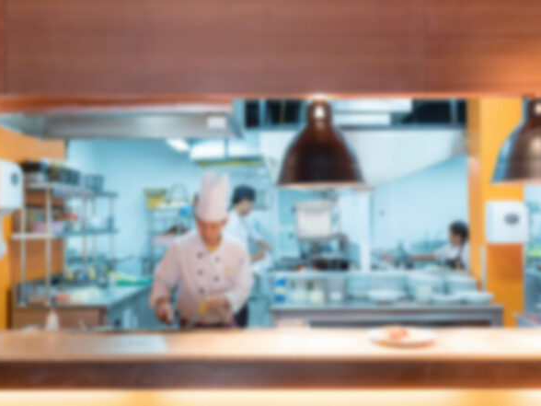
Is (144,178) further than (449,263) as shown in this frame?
Yes

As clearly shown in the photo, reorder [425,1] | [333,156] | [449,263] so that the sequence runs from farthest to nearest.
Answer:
[449,263], [333,156], [425,1]

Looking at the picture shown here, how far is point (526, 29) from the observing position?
6.64 ft

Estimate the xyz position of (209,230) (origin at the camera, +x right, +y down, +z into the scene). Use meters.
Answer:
(-0.40, 0.18, 3.48)

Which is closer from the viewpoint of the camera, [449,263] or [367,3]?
[367,3]

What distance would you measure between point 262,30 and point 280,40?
8 centimetres

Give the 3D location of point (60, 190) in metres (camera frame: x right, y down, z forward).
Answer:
(-1.84, -0.11, 4.71)

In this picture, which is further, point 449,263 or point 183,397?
point 449,263

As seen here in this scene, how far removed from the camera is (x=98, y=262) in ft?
20.5

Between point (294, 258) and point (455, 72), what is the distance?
4.04 metres

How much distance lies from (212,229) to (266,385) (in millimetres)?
1683

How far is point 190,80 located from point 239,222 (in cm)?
342

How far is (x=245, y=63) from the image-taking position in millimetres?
2032

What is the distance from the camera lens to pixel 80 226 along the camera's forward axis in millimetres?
5467

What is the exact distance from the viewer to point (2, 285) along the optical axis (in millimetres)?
4418

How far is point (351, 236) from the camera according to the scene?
5.40m

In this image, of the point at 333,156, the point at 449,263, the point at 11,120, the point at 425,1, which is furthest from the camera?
the point at 449,263

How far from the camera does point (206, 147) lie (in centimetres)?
788

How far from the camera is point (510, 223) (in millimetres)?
4521

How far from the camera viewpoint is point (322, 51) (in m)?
2.02

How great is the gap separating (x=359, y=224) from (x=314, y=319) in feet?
4.76

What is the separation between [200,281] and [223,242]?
31cm

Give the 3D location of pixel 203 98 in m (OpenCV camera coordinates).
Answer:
(-0.27, -0.42, 2.15)
